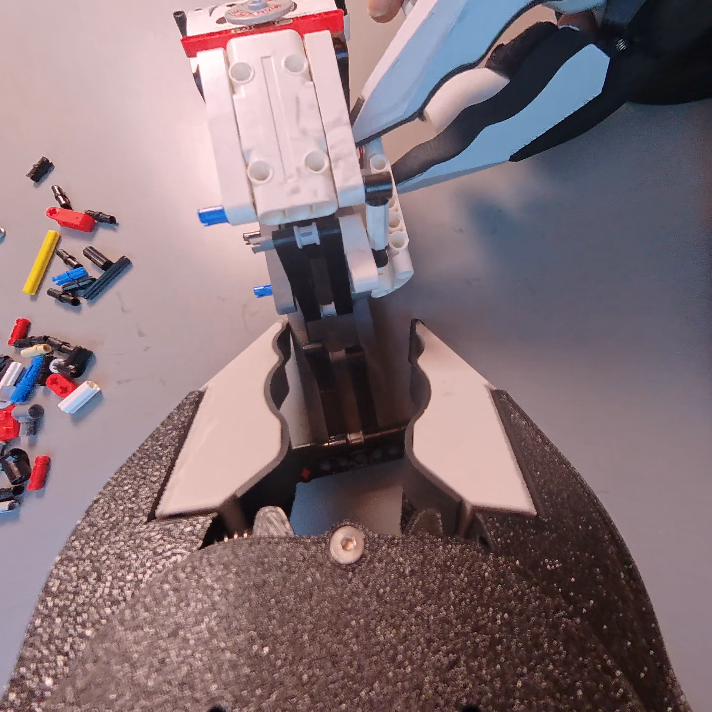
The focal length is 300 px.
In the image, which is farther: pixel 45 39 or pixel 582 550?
pixel 45 39

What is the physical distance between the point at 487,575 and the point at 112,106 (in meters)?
0.312

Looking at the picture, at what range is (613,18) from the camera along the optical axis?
4.31 inches

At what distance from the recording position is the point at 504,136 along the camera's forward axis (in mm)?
125

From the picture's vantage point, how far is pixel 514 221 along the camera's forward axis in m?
0.174

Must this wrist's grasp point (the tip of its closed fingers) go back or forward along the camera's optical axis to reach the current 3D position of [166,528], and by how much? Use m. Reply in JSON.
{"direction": "back", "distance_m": 0.095}

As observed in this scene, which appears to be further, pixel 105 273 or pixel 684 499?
pixel 105 273

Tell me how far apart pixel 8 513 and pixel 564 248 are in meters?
0.315

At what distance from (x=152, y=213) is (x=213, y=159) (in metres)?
0.051

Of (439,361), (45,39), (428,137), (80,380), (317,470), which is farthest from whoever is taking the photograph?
(45,39)

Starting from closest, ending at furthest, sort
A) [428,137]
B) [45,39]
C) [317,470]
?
[317,470]
[428,137]
[45,39]

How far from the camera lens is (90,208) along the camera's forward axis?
18.1 centimetres

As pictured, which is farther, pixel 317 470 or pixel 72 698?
pixel 317 470

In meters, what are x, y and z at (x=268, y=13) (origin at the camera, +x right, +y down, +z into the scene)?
(-0.028, -0.109, 0.095)

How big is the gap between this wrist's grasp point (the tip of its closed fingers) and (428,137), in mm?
136

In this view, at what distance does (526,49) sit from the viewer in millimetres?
123

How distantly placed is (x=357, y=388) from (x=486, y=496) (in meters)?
0.092

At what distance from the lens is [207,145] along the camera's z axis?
0.626 ft

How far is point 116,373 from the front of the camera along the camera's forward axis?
157mm

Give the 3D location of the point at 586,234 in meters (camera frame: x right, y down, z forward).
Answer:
(0.132, -0.069, 0.171)

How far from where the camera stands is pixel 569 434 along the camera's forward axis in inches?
5.73

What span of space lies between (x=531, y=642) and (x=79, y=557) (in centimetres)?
7.5

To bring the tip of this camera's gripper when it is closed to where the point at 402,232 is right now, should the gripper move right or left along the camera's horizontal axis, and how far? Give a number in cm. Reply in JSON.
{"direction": "right", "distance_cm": 1.8}

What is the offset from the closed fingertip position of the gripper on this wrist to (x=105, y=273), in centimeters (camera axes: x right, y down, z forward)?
(-13.9, -3.1, 1.2)

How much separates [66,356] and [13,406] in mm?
33

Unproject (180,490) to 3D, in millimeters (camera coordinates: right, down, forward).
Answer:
(-38, 29, 65)

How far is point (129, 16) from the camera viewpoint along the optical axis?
0.717ft
